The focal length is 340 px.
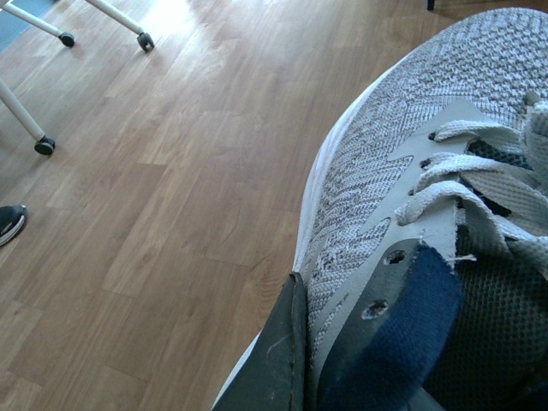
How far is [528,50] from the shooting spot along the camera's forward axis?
11.7cm

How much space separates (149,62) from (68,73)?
1.356 feet

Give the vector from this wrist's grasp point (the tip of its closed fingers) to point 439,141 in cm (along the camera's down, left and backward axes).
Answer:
(-4.2, -4.1, 0.0)

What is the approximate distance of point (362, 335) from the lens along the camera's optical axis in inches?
2.29

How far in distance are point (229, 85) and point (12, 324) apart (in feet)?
2.617

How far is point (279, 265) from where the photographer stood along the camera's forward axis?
2.060ft

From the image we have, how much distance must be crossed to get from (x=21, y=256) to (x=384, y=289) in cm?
104.5

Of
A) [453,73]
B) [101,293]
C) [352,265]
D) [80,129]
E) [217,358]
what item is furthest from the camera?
[80,129]

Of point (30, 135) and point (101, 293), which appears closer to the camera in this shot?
point (101, 293)

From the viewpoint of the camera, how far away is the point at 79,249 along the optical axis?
2.672 feet

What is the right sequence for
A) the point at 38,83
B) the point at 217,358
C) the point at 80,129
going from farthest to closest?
the point at 38,83 > the point at 80,129 > the point at 217,358

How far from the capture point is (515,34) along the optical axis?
124 millimetres

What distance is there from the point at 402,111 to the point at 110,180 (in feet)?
3.037

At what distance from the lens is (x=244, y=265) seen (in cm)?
65.1

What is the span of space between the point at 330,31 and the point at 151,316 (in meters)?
0.883

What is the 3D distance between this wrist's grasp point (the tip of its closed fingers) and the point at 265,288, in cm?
52.6

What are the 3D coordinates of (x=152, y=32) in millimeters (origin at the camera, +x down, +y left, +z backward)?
(-703, 477, -1337)

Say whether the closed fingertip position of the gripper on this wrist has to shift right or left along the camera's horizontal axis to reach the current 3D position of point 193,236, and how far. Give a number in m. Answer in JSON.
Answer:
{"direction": "left", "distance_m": 0.178}

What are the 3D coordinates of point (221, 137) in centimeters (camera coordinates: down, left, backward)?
(-18.5, 13.3, -86.7)

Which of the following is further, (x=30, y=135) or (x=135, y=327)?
(x=30, y=135)

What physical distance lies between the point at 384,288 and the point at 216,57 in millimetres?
1157

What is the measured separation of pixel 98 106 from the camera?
3.766ft

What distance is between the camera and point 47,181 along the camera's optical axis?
998mm

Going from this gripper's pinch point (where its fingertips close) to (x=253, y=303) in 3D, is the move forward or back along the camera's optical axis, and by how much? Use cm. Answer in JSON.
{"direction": "forward", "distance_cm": 50.5}

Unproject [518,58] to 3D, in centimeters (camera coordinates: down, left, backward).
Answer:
(-5.2, -8.4, -11.6)

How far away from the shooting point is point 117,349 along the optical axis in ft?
2.116

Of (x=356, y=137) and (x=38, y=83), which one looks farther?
(x=38, y=83)
